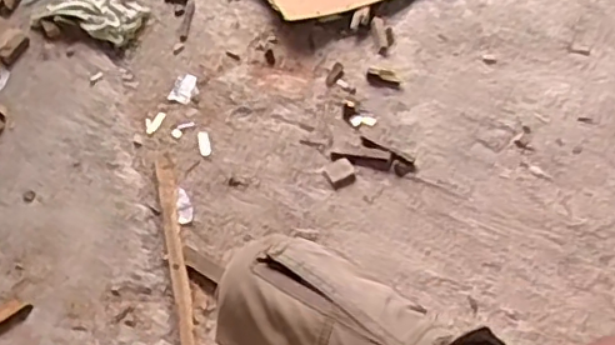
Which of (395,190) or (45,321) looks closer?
(45,321)

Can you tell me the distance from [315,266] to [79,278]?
666mm

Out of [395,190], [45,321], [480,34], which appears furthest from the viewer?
[480,34]

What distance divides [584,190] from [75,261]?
86.5 centimetres

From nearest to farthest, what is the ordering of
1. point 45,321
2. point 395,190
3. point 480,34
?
1. point 45,321
2. point 395,190
3. point 480,34

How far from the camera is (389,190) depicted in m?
1.281

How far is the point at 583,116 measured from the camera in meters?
1.340

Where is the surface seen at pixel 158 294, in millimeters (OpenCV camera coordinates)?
(-243, 197, 1167)

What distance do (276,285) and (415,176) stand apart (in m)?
0.698

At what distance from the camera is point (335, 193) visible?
128.5 centimetres

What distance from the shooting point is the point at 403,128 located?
4.418ft

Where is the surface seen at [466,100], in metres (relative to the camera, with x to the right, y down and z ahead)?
(0.302, -0.138, 1.402)

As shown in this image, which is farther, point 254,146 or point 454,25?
point 454,25

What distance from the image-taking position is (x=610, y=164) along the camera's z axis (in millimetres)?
1291

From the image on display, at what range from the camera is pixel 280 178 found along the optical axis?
4.280 feet

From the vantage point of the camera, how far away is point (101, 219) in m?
1.223

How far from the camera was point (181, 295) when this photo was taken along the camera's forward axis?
1.168 metres

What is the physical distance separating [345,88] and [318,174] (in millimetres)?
210

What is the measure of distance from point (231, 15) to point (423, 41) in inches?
16.11

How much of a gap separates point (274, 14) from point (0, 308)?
2.619 feet

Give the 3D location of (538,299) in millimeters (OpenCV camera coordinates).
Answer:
(356, 196, 1164)

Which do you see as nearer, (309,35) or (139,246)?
(139,246)

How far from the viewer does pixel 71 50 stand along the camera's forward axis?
1.461 m
